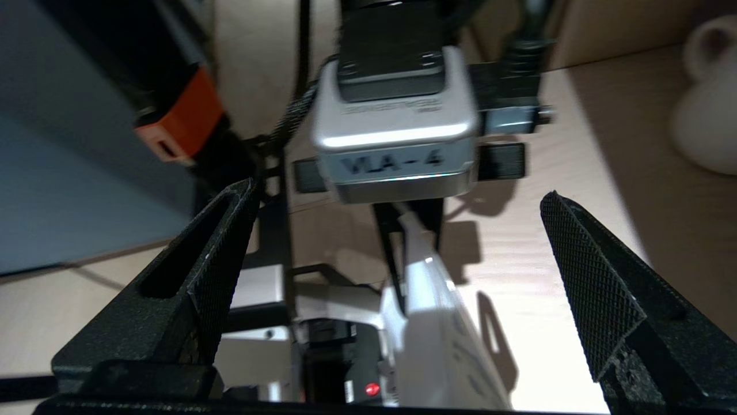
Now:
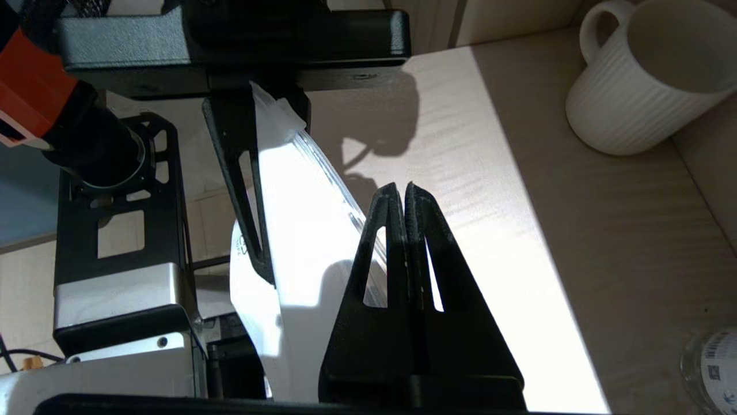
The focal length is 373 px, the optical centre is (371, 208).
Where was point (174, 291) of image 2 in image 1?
[279, 291]
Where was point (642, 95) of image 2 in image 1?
out of view
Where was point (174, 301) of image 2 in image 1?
[279, 299]
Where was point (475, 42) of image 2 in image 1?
[570, 65]
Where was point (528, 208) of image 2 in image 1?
[626, 227]
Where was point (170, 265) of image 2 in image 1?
[276, 268]
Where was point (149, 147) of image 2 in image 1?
[263, 164]
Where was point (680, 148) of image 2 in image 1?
out of view
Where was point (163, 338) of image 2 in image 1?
[270, 330]
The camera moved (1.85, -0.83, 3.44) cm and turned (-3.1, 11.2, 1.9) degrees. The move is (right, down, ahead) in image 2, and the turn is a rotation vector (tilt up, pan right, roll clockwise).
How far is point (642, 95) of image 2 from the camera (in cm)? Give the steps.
Match in image 1: out of view, so can't triangulate
Estimated depth ~ 26.7 cm
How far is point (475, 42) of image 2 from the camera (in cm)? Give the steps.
Match in image 1: (570, 65)
Lens distortion: small
Without the rotation = (570, 65) rotated by (3.1, -11.2, -1.9) degrees = (483, 49)
Parallax in x = 483 - 475 = 8 px, too small to triangulate
Estimated depth ~ 38.2 cm
